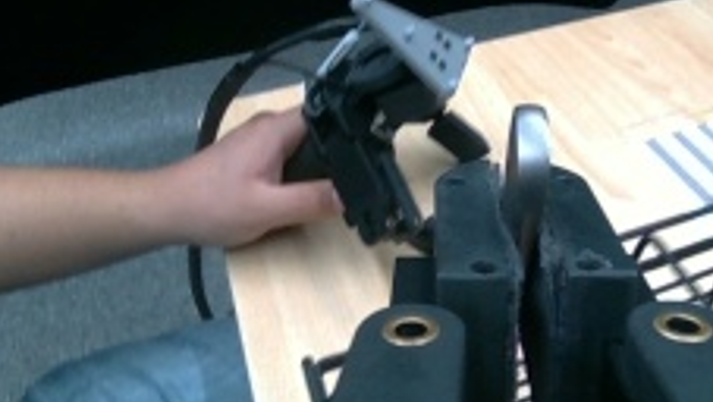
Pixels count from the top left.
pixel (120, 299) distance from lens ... 1261 millimeters
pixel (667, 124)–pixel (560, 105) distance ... 80 millimeters
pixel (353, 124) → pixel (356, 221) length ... 52 millimeters
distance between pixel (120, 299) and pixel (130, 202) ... 905 millimeters
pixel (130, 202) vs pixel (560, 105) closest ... Pixel (130, 202)
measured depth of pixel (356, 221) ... 365 millimeters
